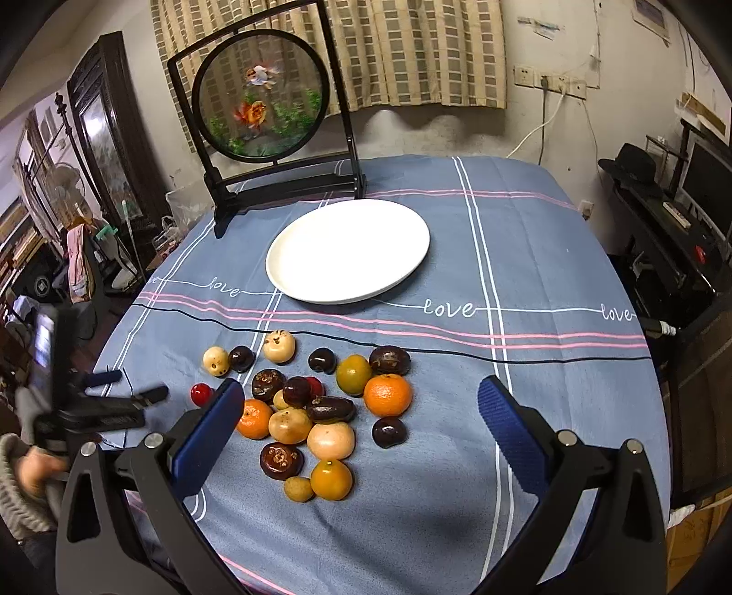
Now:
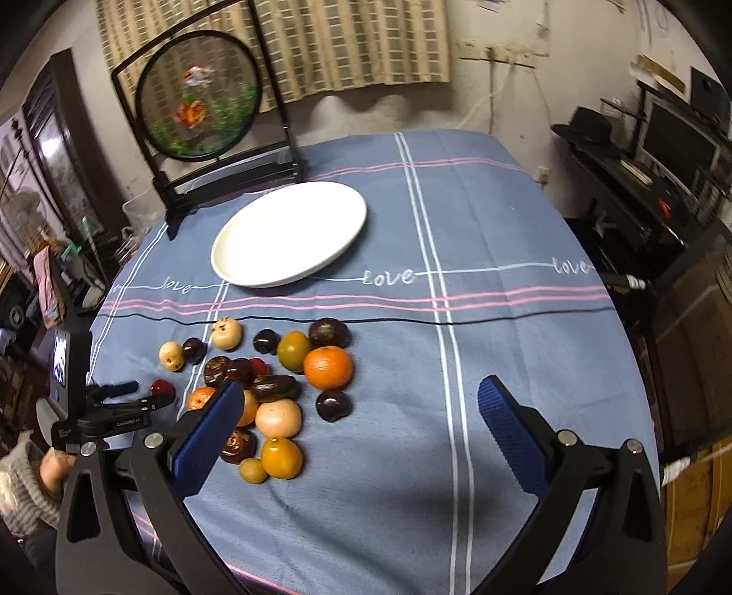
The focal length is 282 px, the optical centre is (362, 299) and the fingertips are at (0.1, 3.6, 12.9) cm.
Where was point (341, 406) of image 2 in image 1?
[398, 434]
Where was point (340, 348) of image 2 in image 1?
[400, 377]
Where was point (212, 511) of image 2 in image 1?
[250, 524]
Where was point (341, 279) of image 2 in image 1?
[401, 305]
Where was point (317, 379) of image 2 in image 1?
[379, 406]
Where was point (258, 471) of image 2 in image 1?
[305, 490]
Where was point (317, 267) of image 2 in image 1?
[380, 291]
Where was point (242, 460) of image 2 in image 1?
[288, 477]
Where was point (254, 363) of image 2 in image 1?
[310, 382]
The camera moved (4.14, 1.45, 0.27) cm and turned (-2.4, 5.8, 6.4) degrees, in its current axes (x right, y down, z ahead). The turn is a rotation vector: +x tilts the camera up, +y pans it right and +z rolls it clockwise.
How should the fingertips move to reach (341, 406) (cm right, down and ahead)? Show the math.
Same point in image 1: (398, 434)
Lens distortion: too large to triangulate
Estimated depth ≈ 24.1 cm
Right of the camera ≈ -1.9 cm
Down from the camera ≈ 9.7 cm
From the fingertips = (right, down, depth) − fingertips = (-1.9, 9.7, 24.1) − (0.1, 3.6, 12.9) = (-2.0, 6.1, 11.2) cm
Between the fingers? no
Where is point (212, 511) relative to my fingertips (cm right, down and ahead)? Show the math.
Same point in image 1: (250, 524)
Lens distortion: too large to triangulate
Estimated depth ≈ 19.3 cm
Right of the camera ≈ -15.2 cm
Down from the camera ≈ 21.4 cm
From the fingertips = (right, down, depth) − fingertips = (-15.2, 21.4, 19.3) − (0.1, 3.6, 12.9) = (-15.3, 17.8, 6.4) cm
Between the fingers? no
